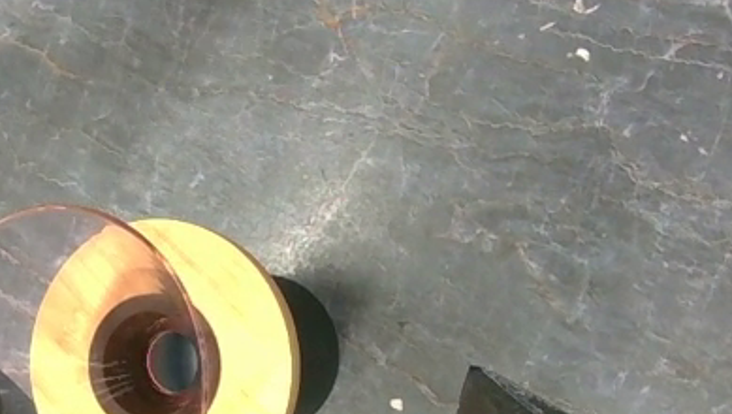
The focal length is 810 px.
Operator: How far off is the spot at x=428, y=111 from the spot at x=727, y=117? I need it in centimeters. A rough figure will do.
Robot: about 14 cm
Operator: depth from camera for the spot at x=315, y=83
I need it in centimeters. A rough figure will do.
Robot: about 47 cm
Operator: dist the spot at x=595, y=249 to the spot at x=149, y=111? I need it in centimeters. A rough figure will do.
Robot: about 27 cm
Operator: what is distance of the spot at x=322, y=32 to the camera
I need it in centimeters. A rough figure will do.
Robot: about 48 cm
